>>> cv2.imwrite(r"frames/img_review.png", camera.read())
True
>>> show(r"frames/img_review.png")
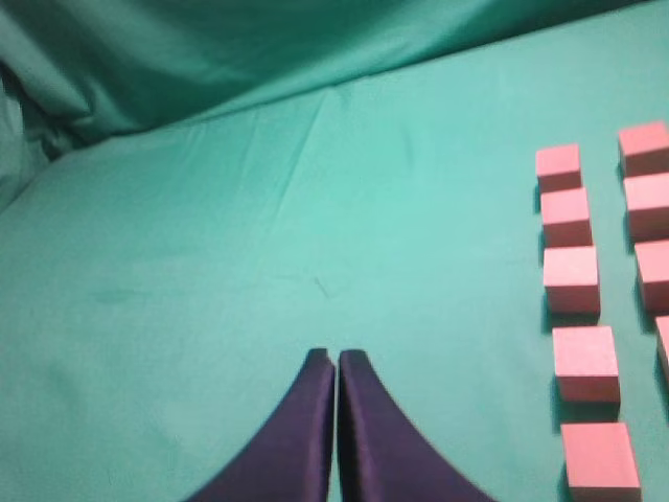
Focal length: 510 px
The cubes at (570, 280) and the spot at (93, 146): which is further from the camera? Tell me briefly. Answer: The spot at (93, 146), by depth.
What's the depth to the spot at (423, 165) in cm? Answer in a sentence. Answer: The camera is 49.1 centimeters from the spot at (423, 165).
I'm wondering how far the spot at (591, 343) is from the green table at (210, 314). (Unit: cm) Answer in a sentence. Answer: I get 31.7 centimeters.
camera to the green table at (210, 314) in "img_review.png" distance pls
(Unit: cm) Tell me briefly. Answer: Roughly 46.9 centimeters.
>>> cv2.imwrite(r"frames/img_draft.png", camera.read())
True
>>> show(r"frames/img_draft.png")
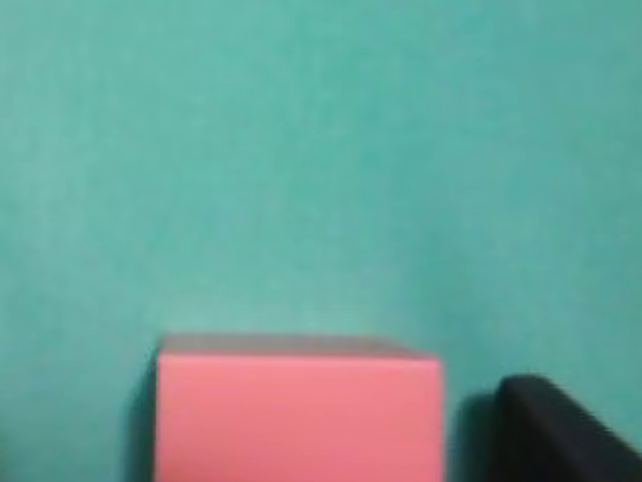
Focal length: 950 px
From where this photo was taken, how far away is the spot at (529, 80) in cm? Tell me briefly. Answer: Somewhere near 13.8 centimeters.
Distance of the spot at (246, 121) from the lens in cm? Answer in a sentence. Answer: It's about 13.1 centimeters away.
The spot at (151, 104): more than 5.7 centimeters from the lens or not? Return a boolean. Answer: True
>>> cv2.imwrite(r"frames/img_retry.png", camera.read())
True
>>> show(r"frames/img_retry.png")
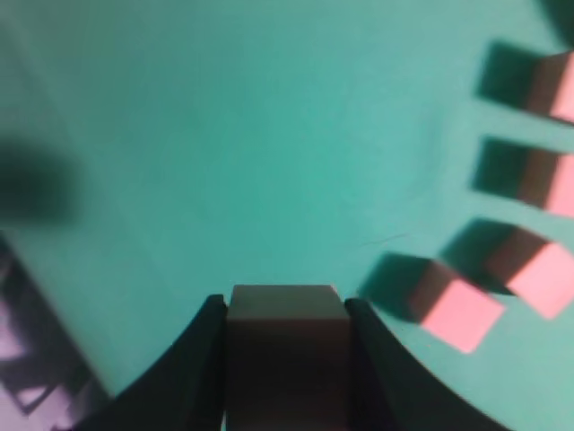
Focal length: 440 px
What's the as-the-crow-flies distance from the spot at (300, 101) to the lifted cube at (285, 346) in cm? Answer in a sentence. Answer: I get 14.8 centimeters.
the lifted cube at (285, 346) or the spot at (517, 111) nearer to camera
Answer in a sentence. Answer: The nearer one is the lifted cube at (285, 346).
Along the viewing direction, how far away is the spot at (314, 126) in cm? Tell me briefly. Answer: 22.8 centimeters.
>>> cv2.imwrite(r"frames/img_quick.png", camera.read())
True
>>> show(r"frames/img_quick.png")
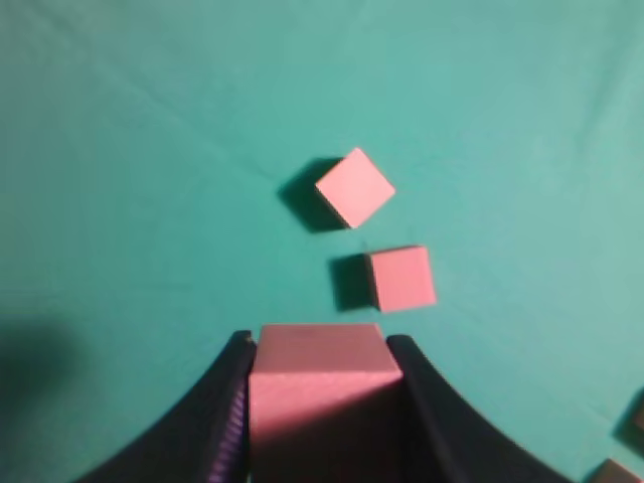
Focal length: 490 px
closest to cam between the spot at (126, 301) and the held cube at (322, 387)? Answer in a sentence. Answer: The held cube at (322, 387) is nearer the lens.
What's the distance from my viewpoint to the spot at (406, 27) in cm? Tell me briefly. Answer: Looks like 29.3 centimeters.
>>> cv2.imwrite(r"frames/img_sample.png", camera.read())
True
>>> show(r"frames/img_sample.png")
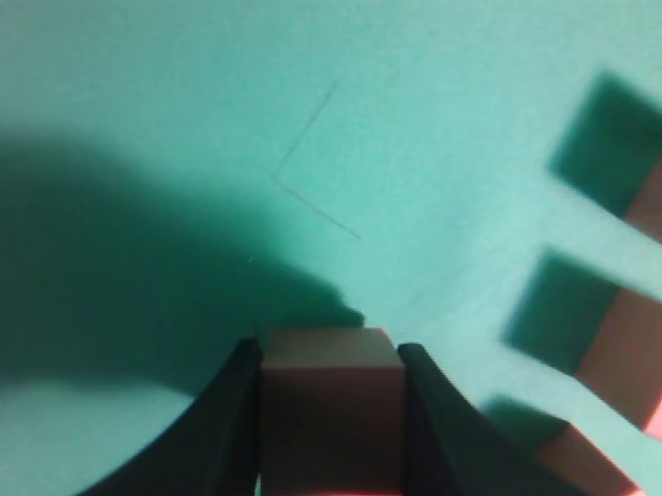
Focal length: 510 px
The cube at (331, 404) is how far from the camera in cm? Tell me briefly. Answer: About 10.4 centimeters from the camera.
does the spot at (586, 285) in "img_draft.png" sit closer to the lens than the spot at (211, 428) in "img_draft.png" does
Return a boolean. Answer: False
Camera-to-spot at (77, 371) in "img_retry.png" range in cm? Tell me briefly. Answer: Around 25.7 centimeters.
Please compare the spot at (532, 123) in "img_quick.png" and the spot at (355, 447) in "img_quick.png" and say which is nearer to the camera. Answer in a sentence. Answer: I'd say the spot at (355, 447) in "img_quick.png".
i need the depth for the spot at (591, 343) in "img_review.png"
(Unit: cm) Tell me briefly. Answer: 27.9 centimeters or so.
